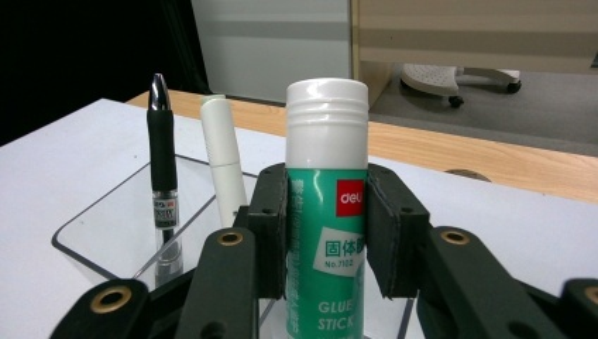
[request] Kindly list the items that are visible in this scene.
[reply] A glue stick, a black pen, a white cylindrical item, a clear panel, a white table, a black gripper and part of a wheeled chair base are visible.
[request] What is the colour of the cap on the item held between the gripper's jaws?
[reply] The cap is white.
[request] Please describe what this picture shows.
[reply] A black gripper holds an upright glue stick above a white table, with a pen, a white cylindrical item and a clear panel with dark edges behind it.
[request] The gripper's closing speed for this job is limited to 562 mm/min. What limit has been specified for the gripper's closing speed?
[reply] 562 mm/min.
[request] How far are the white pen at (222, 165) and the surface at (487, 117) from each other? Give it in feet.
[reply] Approximately 5.4 ft
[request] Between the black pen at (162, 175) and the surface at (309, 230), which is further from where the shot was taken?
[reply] The black pen at (162, 175)
